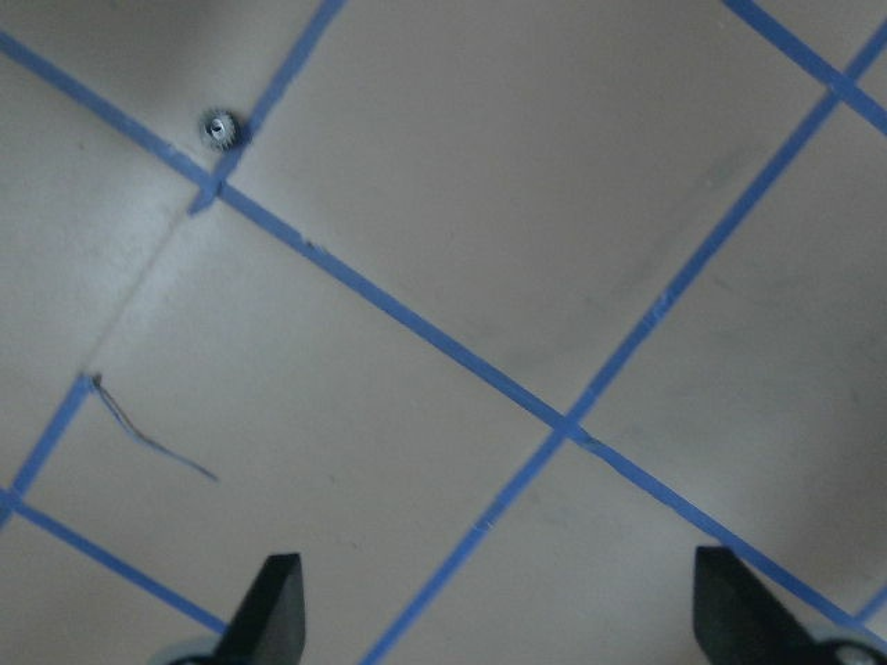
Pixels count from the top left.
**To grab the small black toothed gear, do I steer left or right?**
Left.

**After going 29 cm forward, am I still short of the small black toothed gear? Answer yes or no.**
No.

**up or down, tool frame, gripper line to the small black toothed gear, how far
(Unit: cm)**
Up: 15.1 cm.

